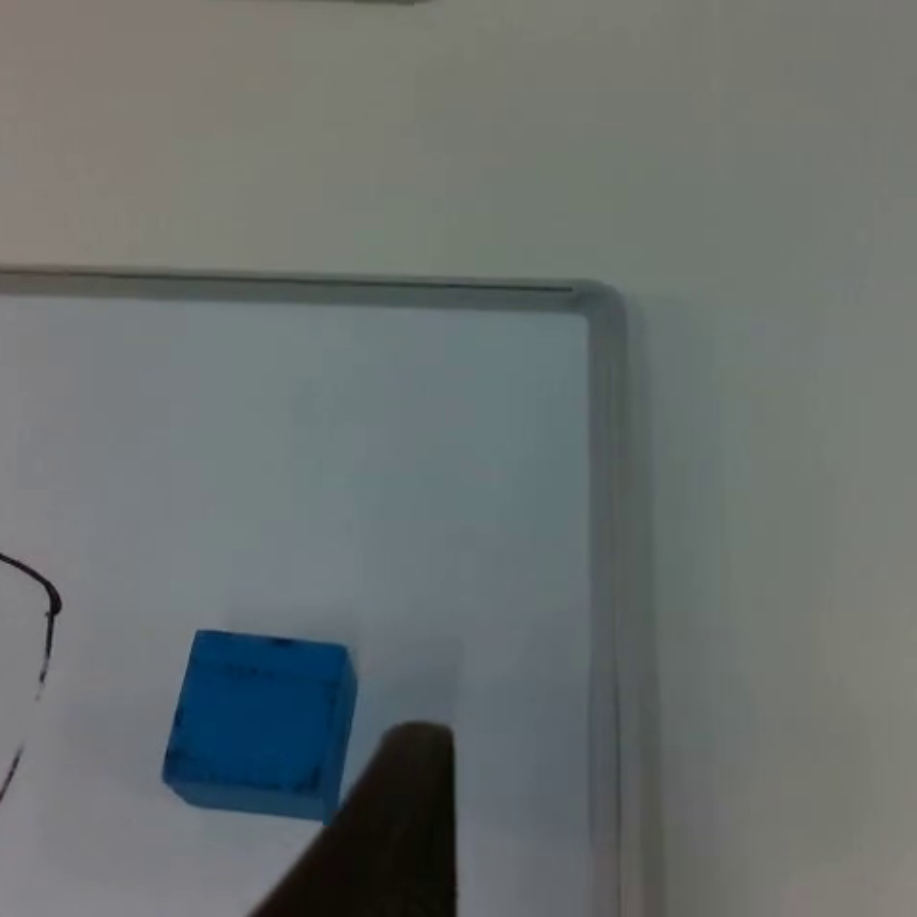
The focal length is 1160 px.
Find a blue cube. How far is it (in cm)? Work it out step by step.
Location: (262, 717)
Edges: (249, 813), (271, 637)
Span in pixels = √((271 - 249)² + (813 - 637)²) = 177 px
Real span ≈ 5.9 cm
Distance = focal length · real span / span in pixels = 1160 · 5.9 / 177 = 38.7 cm
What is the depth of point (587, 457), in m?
0.475
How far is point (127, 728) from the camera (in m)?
0.420
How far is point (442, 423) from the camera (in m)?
0.482
